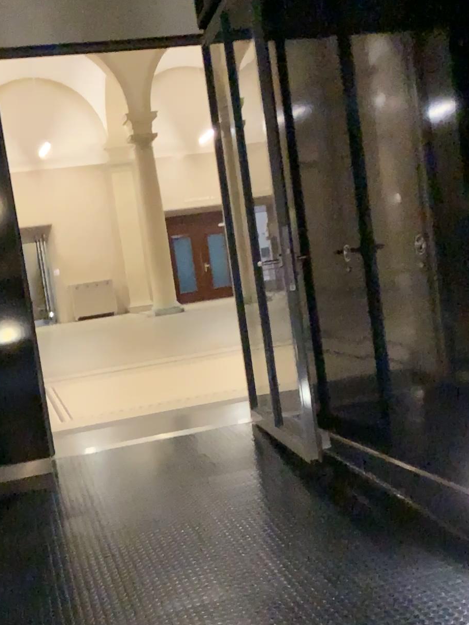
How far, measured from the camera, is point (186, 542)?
139 inches

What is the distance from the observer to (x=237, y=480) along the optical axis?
433 centimetres

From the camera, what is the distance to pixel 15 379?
4.84 meters

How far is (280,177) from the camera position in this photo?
162 inches

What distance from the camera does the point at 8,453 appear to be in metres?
4.75

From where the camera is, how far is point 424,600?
285 centimetres

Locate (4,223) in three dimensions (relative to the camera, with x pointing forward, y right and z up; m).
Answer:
(4.74, -1.33, 0.51)

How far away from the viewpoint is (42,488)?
435 cm

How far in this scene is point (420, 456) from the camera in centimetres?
366

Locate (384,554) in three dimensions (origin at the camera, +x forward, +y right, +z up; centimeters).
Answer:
(327, 59, -95)

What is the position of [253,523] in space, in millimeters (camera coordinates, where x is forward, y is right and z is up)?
(3689, 82, -942)

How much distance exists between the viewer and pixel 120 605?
3.02 metres

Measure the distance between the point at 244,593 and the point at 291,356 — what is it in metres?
1.80
